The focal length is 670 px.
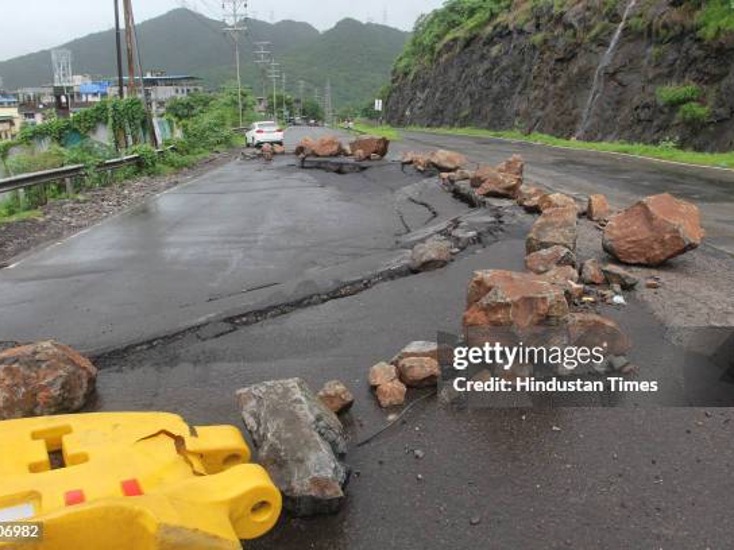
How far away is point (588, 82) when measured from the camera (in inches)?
1274

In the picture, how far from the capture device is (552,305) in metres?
4.57

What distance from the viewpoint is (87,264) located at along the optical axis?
880cm

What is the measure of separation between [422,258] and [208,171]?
53.9ft

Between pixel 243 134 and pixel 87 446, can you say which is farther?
pixel 243 134

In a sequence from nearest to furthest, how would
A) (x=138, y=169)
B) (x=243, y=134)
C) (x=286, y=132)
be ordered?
(x=138, y=169) → (x=243, y=134) → (x=286, y=132)

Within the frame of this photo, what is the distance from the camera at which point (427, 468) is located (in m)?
3.61

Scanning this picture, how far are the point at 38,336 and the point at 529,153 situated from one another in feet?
66.7

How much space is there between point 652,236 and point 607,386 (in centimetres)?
297

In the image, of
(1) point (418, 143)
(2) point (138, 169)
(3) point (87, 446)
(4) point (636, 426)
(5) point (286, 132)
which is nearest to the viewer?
(3) point (87, 446)

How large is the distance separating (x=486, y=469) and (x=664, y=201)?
187 inches

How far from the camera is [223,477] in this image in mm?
2914

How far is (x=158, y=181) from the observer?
1948cm

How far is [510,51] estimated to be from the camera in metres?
44.8

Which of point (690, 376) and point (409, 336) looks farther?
point (409, 336)

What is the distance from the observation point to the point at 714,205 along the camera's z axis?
1130 centimetres

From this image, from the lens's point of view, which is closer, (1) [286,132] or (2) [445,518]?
(2) [445,518]

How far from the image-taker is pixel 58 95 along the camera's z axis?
51949 mm

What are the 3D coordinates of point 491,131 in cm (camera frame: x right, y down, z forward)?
(810, -932, 4355)

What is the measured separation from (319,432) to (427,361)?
3.98ft

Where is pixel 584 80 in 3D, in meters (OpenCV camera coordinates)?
(10.65, -9.53, 32.82)

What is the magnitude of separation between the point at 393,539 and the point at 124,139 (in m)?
27.2

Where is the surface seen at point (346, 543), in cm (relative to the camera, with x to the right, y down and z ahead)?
(-9, 121, 302)
